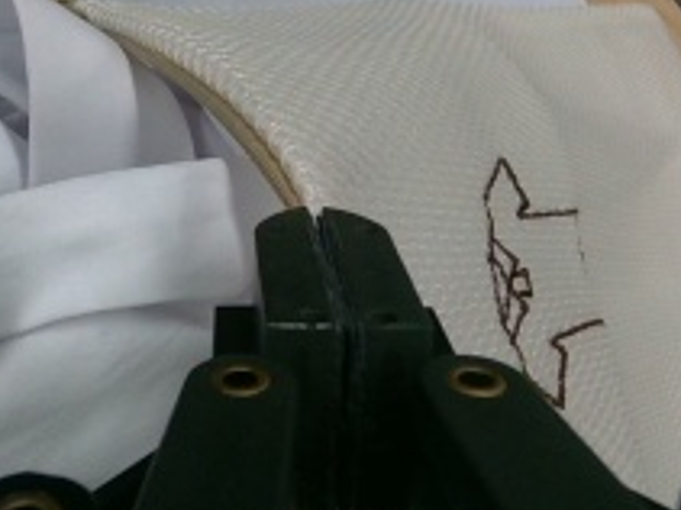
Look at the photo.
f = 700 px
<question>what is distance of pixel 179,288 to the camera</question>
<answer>145 mm</answer>
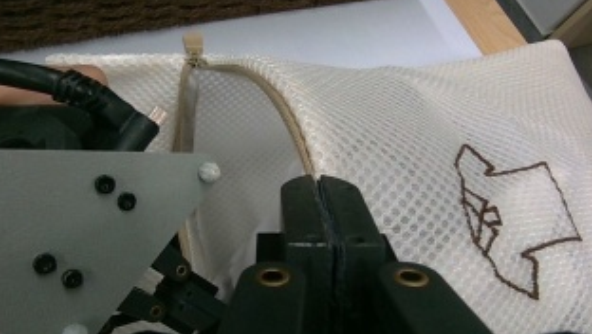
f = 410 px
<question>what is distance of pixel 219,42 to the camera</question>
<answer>304 mm</answer>
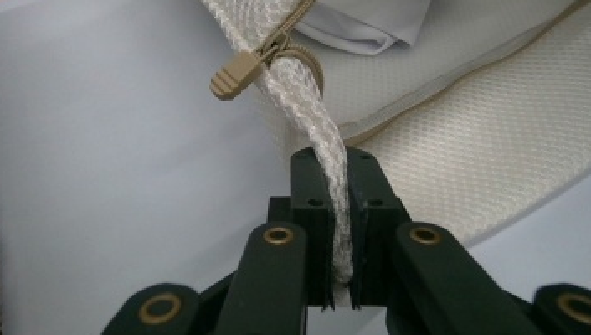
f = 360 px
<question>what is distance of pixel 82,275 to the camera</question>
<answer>141 mm</answer>
